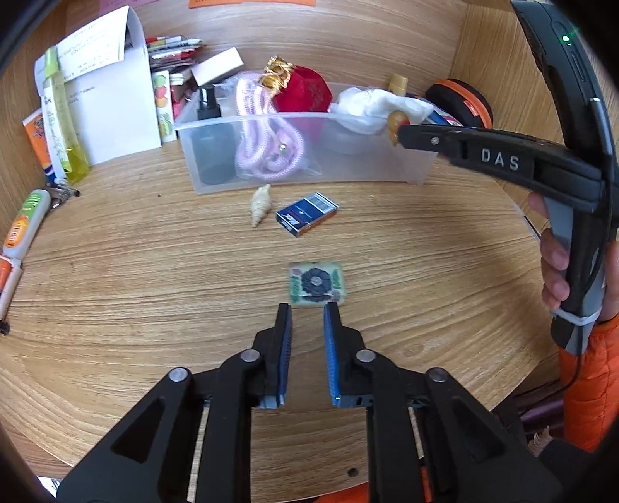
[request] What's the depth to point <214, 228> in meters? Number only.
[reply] 0.179
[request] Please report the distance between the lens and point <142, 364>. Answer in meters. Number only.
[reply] 0.105
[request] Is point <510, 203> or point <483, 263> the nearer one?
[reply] point <483, 263>
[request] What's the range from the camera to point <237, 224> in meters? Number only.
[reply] 0.185
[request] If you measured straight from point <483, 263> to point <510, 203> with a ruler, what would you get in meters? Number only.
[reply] 0.211
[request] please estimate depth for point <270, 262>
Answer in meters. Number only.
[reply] 0.166
